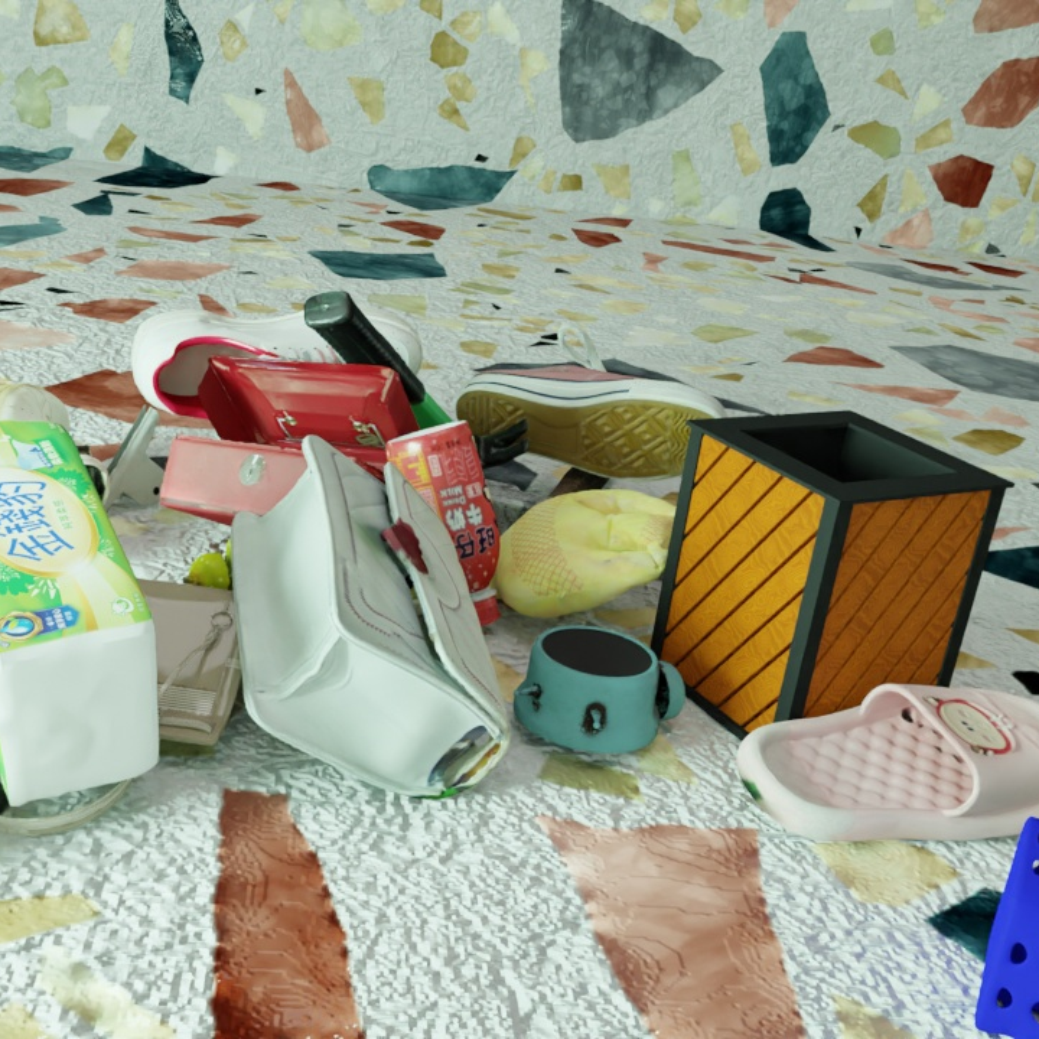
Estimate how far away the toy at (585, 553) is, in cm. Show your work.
Edge pixels: (495, 571), (671, 529)
Real size across the line of sight ≈ 12.9 cm
Size in pixels = √((671 - 495)² + (571 - 529)²) = 181 px
Focal length ≈ 1320 px
Distance = focal length × real size / size in pixels = 1320 × 12.9 / 181 = 94.1 cm
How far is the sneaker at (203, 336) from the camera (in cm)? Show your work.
Edge pixels: (131, 363), (422, 361)
Real size across the line of sight ≈ 23.2 cm
Size in pixels = √((422 - 131)² + (363 - 361)²) = 291 px
Distance = focal length × real size / size in pixels = 1320 × 23.2 / 291 = 105.2 cm
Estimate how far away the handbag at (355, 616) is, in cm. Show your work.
Edge pixels: (304, 438), (419, 797)
Real size across the line of sight ≈ 21.5 cm
Size in pixels = √((419 - 304)² + (797 - 438)²) = 377 px
Distance = focal length × real size / size in pixels = 1320 × 21.5 / 377 = 75.3 cm
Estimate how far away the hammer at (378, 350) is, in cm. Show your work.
Edge pixels: (304, 302), (516, 458)
Real size across the line of sight ≈ 20.2 cm
Size in pixels = √((516 - 304)² + (458 - 302)²) = 263 px
Distance = focal length × real size / size in pixels = 1320 × 20.2 / 263 = 101.4 cm
